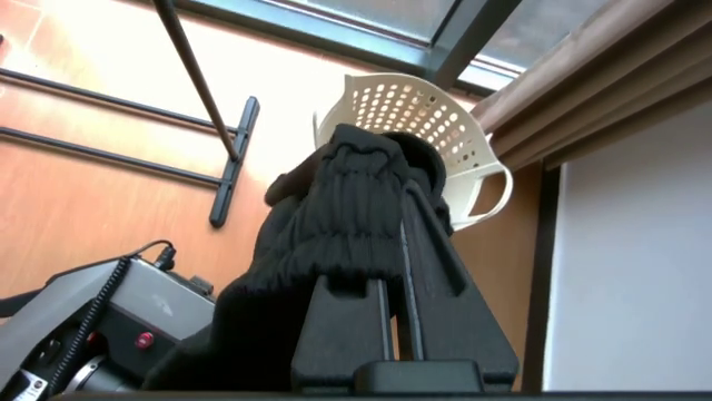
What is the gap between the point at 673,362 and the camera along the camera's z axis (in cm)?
68.5

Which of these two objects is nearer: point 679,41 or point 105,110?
point 679,41

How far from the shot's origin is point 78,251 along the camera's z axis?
89.3 cm

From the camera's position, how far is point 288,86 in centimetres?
110.1

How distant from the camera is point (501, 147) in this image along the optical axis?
103.4 cm

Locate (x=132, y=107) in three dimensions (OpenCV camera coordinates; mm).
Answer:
(-625, -259, 997)

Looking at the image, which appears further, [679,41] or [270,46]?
[270,46]

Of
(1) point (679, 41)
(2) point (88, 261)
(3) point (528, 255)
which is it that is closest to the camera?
(1) point (679, 41)

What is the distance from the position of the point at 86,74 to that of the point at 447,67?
40.15 inches

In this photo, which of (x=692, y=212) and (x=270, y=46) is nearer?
(x=692, y=212)

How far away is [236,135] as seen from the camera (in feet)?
3.364

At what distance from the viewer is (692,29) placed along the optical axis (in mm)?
571

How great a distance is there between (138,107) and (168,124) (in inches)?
3.61

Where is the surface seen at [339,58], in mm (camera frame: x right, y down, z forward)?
(-51, -455, 1157)

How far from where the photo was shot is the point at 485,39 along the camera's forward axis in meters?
0.883

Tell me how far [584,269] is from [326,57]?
973 millimetres

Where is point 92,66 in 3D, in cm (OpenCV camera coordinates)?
(-74.8, -38.0, 100.8)

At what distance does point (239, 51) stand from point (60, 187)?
616 mm

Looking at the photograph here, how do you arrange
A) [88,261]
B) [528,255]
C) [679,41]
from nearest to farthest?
1. [679,41]
2. [88,261]
3. [528,255]

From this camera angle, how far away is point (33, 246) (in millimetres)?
876

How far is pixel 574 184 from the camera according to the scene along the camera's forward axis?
107.2 cm

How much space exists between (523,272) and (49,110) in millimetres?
1436

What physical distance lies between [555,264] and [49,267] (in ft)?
4.478
